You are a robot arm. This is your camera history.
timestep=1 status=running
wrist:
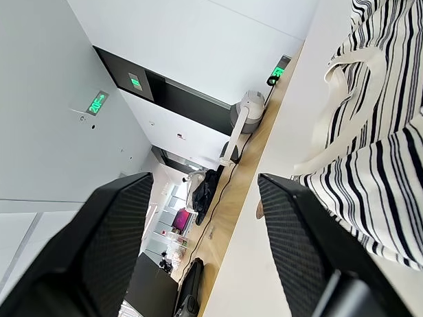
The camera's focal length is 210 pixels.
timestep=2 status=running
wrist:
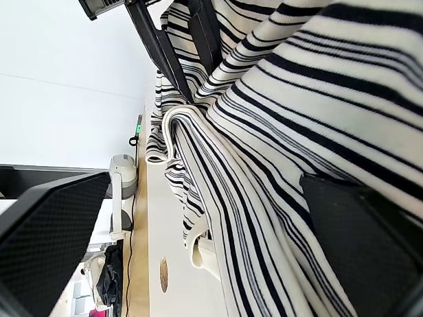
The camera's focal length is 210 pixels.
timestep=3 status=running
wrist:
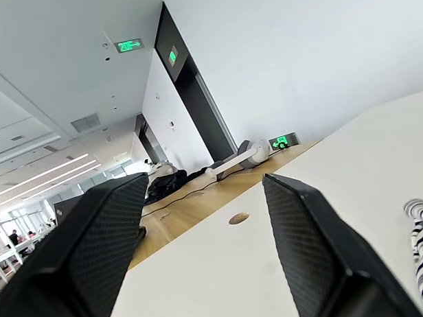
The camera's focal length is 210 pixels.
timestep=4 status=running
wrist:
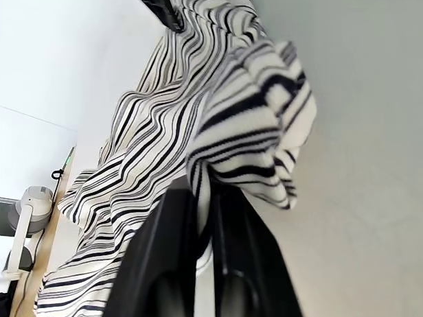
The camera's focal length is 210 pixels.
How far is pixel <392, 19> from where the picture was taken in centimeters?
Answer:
12.8
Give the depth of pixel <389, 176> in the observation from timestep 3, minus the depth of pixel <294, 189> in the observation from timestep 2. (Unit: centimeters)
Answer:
22.7
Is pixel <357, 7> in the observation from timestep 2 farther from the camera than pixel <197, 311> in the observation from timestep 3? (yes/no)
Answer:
No.
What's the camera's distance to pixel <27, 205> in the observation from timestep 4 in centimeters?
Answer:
57.7
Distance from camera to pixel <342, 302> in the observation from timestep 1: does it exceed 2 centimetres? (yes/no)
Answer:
Yes.
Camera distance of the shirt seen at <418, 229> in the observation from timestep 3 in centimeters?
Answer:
21.0
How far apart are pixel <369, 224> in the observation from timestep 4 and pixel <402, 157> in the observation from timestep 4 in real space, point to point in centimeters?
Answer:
3.6
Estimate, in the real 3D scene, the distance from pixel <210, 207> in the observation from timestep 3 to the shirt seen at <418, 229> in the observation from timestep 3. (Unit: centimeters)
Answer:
48.4
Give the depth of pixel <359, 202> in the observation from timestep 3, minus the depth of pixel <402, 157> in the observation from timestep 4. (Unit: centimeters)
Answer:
20.7
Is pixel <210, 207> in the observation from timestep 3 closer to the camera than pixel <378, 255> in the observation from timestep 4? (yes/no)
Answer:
No.
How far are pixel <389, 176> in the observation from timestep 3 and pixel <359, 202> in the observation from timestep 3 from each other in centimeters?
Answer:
8.1
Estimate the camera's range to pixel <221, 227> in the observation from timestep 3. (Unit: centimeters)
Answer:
44.3
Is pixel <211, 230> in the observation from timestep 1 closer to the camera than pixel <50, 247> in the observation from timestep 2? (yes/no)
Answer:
No.
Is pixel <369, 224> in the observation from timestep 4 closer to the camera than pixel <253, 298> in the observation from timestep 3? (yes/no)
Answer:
Yes.
